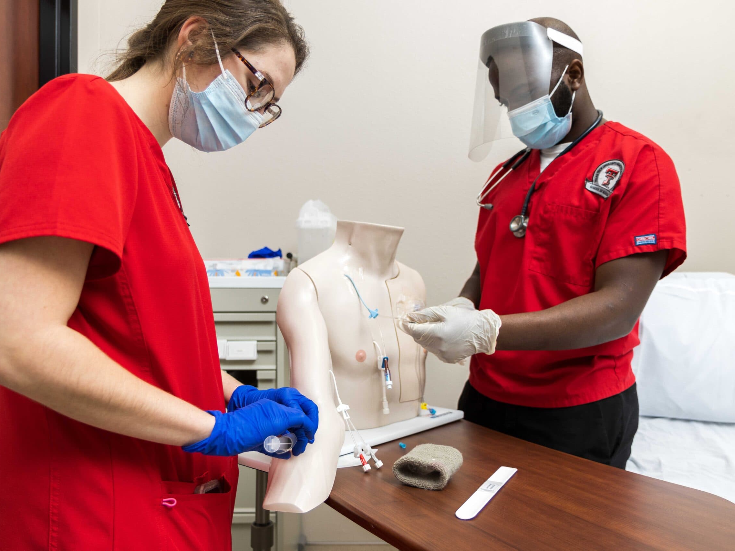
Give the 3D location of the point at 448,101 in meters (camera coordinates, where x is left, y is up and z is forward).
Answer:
(-0.39, 0.83, 2.43)

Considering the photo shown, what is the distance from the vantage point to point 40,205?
0.58 metres

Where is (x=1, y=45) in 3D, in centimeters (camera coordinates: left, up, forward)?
(122, 76, 175)

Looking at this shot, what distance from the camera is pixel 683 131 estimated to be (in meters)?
2.32

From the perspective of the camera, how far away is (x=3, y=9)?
1757mm

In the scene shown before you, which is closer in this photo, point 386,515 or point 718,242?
point 386,515

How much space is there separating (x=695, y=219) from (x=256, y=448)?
2342 mm

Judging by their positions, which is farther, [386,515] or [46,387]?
[386,515]

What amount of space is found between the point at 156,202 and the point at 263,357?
52.6 inches

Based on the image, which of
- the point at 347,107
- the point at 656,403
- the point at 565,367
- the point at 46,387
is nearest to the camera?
the point at 46,387

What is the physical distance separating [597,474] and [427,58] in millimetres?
1994

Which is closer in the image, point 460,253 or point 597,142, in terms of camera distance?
point 597,142

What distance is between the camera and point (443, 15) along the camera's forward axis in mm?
2394

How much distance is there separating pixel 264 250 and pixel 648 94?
189 cm

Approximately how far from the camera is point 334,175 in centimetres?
249

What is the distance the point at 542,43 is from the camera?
1.40 meters

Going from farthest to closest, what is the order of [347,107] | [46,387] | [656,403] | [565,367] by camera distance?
1. [347,107]
2. [656,403]
3. [565,367]
4. [46,387]

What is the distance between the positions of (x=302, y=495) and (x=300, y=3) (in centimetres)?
225

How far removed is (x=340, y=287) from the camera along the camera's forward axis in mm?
1295

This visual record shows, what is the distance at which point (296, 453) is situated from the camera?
3.12 feet

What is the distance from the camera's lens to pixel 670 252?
1.28 m

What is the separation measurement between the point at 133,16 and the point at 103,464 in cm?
239

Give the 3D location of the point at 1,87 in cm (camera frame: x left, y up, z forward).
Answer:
(122, 63, 176)
